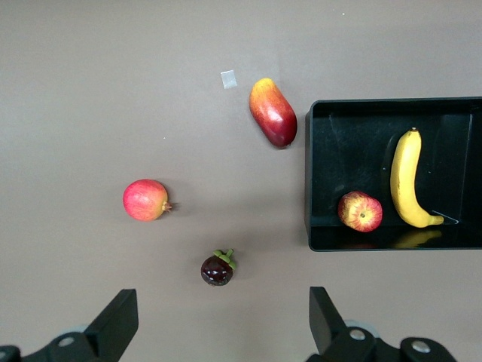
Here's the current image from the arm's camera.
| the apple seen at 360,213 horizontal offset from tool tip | 21.1cm to the right. |
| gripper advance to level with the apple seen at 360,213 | 33.7cm. |
